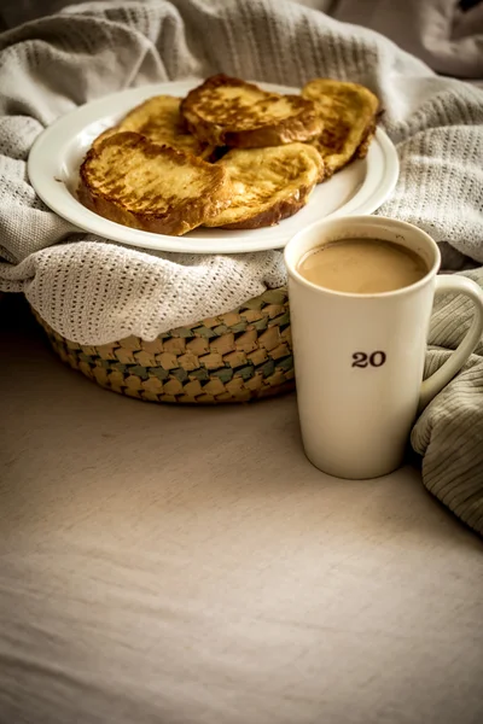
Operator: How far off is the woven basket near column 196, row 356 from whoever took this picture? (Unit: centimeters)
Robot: 78.4 cm
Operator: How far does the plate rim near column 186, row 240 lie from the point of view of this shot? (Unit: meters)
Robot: 0.774 m
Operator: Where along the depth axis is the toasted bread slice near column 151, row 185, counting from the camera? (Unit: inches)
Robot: 32.1 in
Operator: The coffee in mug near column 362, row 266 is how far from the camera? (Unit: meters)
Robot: 0.726 m
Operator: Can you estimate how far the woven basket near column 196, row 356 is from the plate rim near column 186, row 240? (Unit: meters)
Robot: 0.075 m
